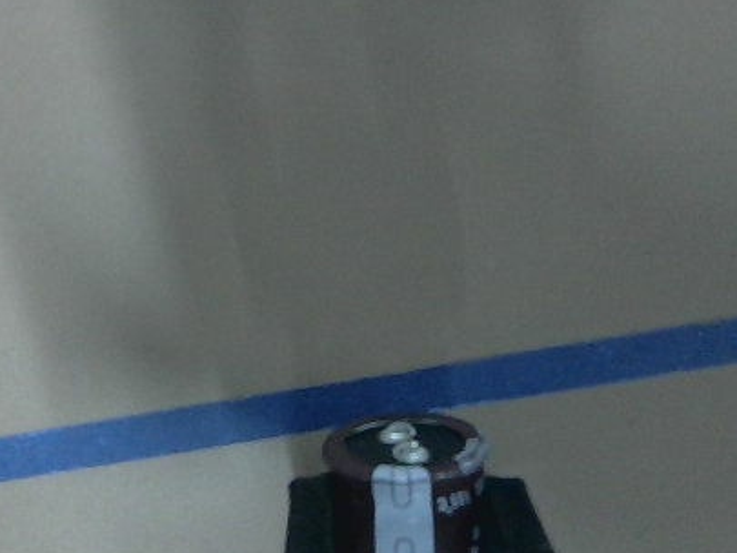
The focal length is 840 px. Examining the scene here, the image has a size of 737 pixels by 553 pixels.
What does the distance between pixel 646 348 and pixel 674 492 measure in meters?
0.035

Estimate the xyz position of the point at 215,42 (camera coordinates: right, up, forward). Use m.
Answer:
(-0.031, 0.047, 0.167)

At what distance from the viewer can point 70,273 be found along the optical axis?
0.178 meters

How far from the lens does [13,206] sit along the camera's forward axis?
0.175 metres

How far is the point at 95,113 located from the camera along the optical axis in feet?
0.560

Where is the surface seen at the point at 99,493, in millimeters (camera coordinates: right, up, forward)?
(-60, -49, 191)

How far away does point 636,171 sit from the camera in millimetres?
173

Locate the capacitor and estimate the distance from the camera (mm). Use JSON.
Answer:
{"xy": [408, 517], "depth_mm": 146}

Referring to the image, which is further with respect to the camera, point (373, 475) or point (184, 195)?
point (184, 195)

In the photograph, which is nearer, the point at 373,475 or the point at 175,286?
the point at 373,475

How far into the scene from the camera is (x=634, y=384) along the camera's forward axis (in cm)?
18.7

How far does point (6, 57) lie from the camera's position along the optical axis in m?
0.168

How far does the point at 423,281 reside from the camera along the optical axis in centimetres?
17.9

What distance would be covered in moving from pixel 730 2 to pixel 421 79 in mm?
63

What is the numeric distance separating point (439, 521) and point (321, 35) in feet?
0.311

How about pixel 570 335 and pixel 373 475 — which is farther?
pixel 570 335

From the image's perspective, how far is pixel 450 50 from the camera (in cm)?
16.7

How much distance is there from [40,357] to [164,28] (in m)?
0.076
